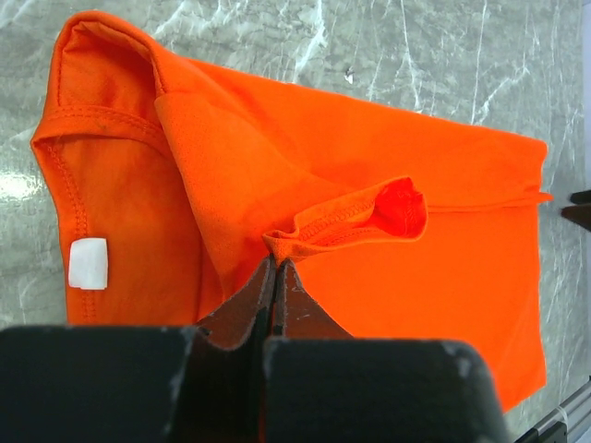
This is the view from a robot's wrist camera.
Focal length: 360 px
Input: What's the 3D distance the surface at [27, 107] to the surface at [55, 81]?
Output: 19mm.
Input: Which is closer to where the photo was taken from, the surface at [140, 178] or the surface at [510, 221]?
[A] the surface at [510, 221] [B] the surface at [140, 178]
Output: B
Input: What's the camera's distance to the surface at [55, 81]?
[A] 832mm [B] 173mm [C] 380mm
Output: B
